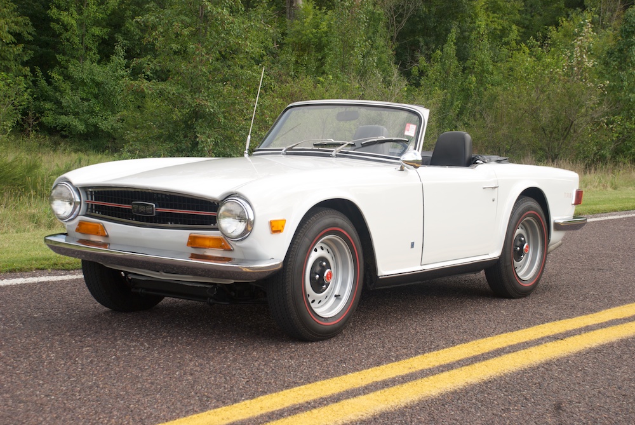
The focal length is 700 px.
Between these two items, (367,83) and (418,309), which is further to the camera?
(367,83)

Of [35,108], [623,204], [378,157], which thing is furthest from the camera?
[35,108]

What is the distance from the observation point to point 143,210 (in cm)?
396

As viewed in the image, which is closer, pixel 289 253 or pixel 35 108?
pixel 289 253

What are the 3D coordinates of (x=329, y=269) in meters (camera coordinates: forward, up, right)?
(4.16, -0.34, 0.07)

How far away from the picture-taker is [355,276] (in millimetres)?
4262

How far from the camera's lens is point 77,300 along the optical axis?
5.04 metres

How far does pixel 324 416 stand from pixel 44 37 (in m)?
29.2

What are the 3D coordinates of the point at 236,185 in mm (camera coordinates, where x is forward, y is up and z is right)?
(3797, 145, -440)

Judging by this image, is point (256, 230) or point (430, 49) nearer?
point (256, 230)

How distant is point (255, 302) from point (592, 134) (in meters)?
20.9

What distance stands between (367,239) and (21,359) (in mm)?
2082

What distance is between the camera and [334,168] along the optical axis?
4.42 meters

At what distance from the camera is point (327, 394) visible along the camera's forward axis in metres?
3.19

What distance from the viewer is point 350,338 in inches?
165

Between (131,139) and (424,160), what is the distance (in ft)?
36.5

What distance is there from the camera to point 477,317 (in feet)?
15.8

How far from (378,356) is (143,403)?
4.39 ft

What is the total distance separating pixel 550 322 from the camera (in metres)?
4.65

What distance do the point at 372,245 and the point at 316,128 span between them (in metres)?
1.39

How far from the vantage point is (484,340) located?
4.18 metres

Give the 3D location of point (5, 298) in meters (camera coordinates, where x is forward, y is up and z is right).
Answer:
(5.03, -0.62, -2.25)

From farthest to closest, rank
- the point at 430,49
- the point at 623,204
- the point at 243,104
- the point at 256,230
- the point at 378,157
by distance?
the point at 430,49 → the point at 243,104 → the point at 623,204 → the point at 378,157 → the point at 256,230
